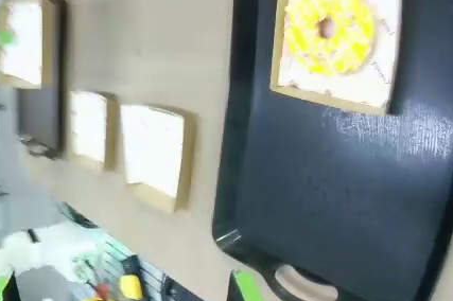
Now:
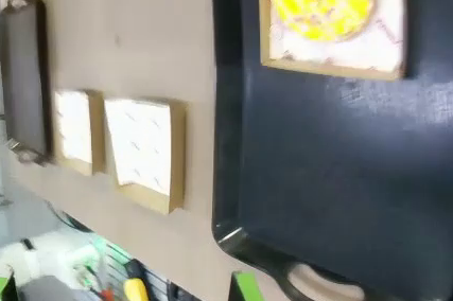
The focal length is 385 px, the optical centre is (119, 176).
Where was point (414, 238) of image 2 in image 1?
[388, 250]
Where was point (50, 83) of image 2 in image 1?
[66, 81]
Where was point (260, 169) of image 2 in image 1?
[259, 180]
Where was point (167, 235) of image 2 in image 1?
[168, 233]
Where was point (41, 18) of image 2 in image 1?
[63, 18]
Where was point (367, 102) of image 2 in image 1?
[357, 130]
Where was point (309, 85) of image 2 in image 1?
[309, 111]
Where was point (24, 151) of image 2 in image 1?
[35, 144]
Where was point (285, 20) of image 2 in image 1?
[295, 54]
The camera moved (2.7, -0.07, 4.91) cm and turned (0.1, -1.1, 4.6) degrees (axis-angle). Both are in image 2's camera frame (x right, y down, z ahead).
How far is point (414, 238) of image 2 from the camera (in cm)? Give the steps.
Same point in image 1: (388, 250)
Lens distortion: too large to triangulate
Depth by eye ≈ 25.0 cm
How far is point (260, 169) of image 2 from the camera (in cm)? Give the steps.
Same point in image 1: (259, 180)
Lens distortion: too large to triangulate
Depth by eye ≈ 37.9 cm
